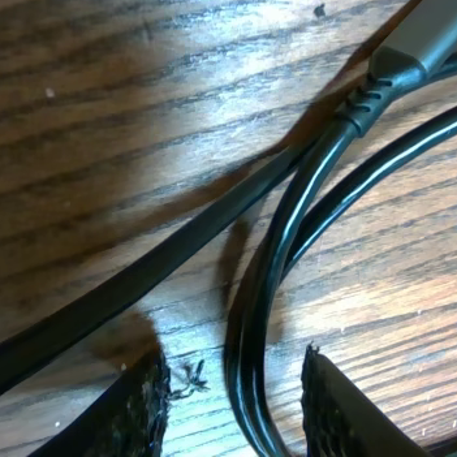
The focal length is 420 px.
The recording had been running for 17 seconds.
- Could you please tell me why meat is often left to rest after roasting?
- Resting lets the juices settle, so the meat loses less liquid when it is cut.
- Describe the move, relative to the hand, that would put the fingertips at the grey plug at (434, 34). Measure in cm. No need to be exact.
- Right 4 centimeters, up 7 centimeters, forward 2 centimeters
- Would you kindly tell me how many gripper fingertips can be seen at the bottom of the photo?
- There are two gripper fingertips at the bottom of the photo.
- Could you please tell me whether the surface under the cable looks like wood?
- Yes, the surface looks like wood.
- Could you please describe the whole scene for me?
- This is a close-up of dark cable lying in loops and crossing over itself on a surface with visible grain. Part of a grey connector is in the upper right corner, and dark, ridged gripper tips reach in from the bottom edge. Bright light reflects off the surface, and small specks are scattered across it.
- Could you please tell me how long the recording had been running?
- 17 seconds.
